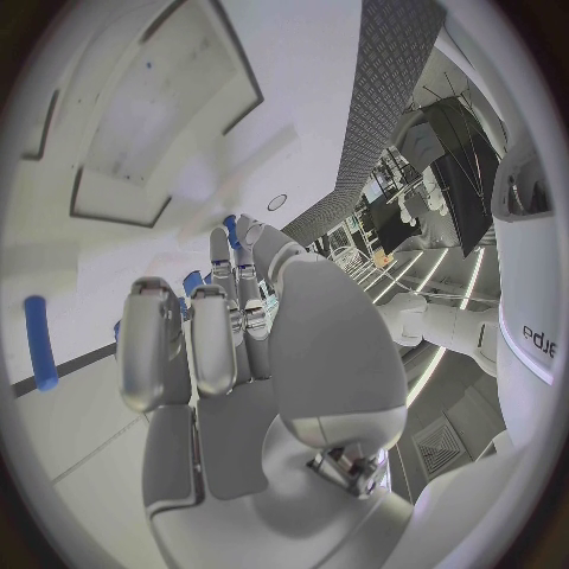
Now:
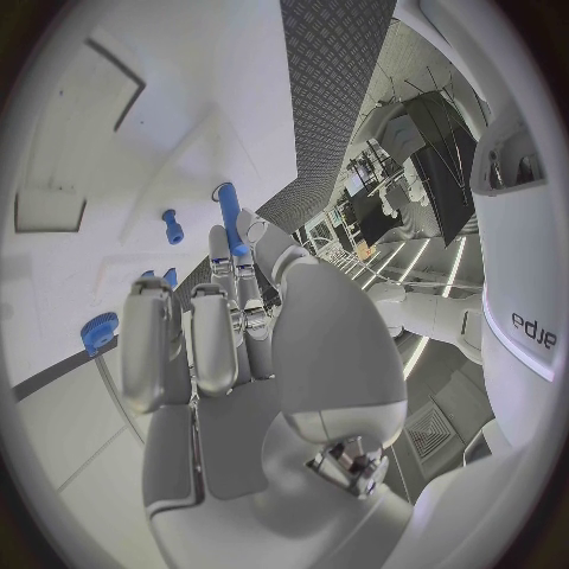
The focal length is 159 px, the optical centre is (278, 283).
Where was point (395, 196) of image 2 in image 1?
[414, 204]
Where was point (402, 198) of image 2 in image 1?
[421, 206]
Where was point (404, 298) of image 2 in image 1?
[425, 308]
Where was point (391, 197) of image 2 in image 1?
[410, 205]
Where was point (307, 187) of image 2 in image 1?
[339, 196]
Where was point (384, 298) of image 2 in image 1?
[407, 307]
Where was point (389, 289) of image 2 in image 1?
[412, 299]
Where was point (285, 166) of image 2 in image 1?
[327, 175]
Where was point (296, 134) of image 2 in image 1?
[342, 147]
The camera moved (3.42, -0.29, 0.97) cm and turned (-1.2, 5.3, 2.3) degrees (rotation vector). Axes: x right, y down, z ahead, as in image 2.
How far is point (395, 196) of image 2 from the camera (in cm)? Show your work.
Same point in image 1: (414, 204)
Lens distortion: too large to triangulate
Depth by eye ≈ 179.8 cm
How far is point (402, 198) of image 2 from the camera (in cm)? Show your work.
Same point in image 1: (421, 206)
Lens distortion: too large to triangulate
Depth by eye ≈ 172.5 cm
